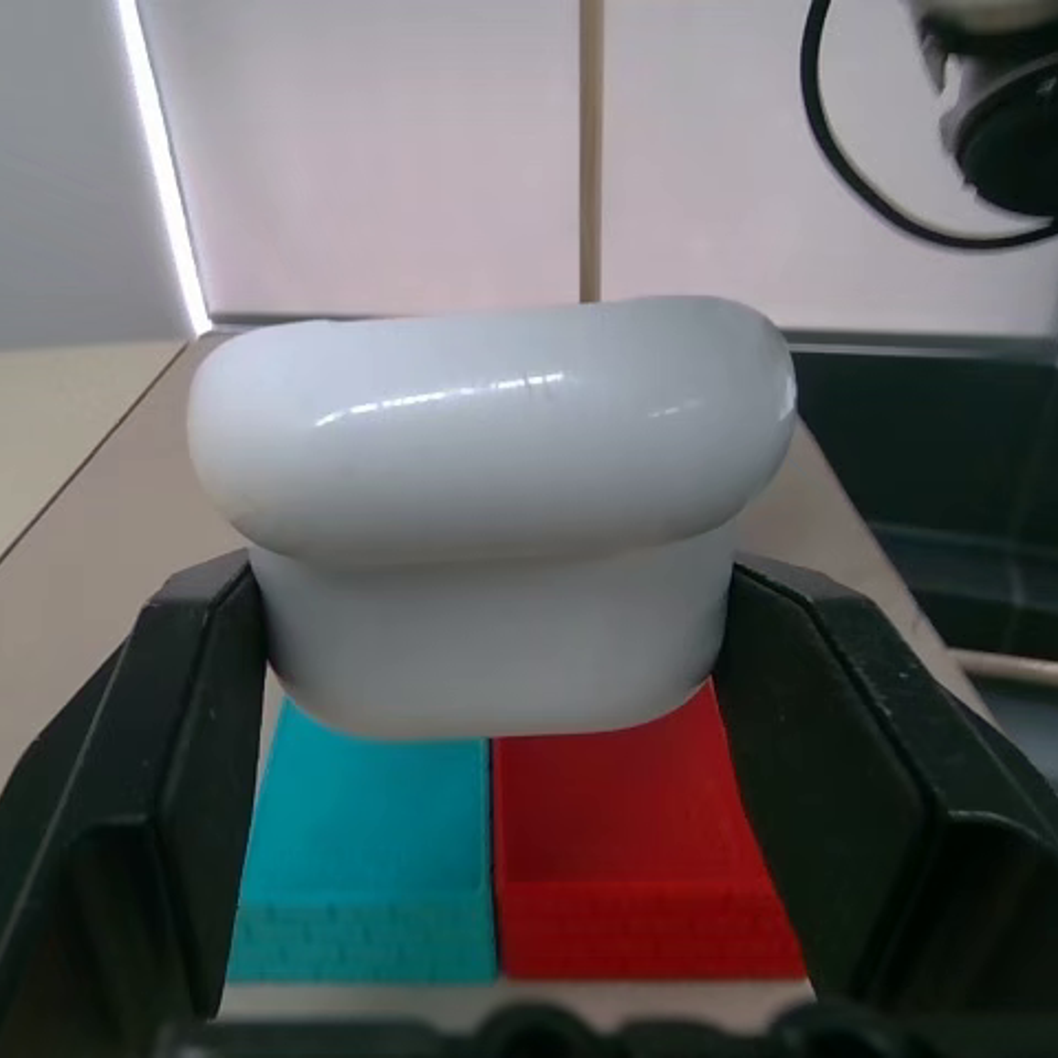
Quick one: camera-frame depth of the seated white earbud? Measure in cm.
7.3 cm.
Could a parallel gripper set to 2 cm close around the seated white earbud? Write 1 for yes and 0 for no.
0
